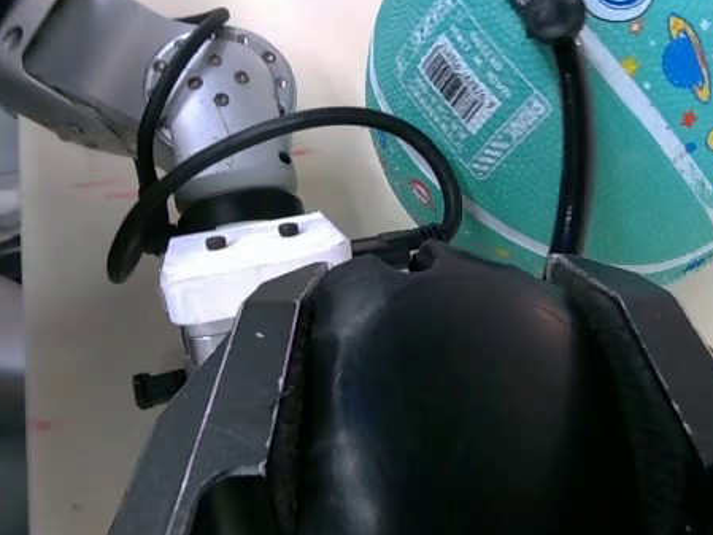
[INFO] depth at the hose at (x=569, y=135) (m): 0.16
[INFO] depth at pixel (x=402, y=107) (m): 0.23
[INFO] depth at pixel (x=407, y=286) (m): 0.08
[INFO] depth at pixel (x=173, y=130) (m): 0.23
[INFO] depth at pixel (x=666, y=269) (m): 0.23
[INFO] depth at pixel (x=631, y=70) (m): 0.19
